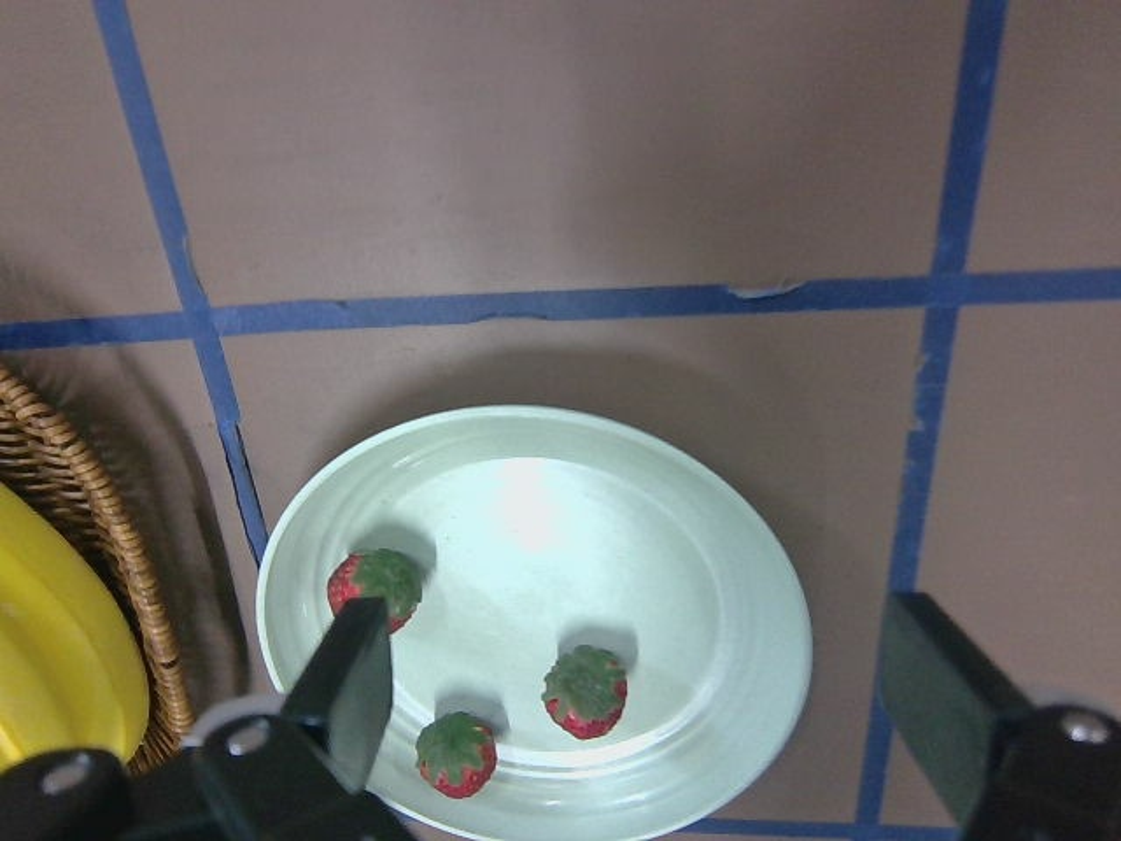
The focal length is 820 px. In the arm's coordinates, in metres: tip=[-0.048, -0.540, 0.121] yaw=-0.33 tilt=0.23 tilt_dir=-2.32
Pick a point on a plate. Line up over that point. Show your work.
Plate: pixel (563, 530)
Going straight down, the gripper lands at: (649, 391)
Gap right in the picture: about -0.030 m
Gap up in the picture: about -0.051 m
Picture right, in the arm's axes = (cos(yaw), sin(yaw)) = (cos(-0.33), sin(-0.33)) = (0.946, -0.324)
Picture up, in the arm's axes = (-sin(yaw), cos(yaw)) = (0.324, 0.946)
Move = gap right * picture right + gap up * picture up = -0.030 * (0.946, -0.324) + (-0.051) * (0.324, 0.946) = (-0.045, -0.039) m
Goal = tip + move = (-0.048, -0.540) + (-0.045, -0.039) = (-0.093, -0.579) m
Distance to move = sqrt((-0.045)^2 + (-0.039)^2) = 0.060 m
Lined up before the move (within 0.02 m)? 0.060 >= 0.02, so no
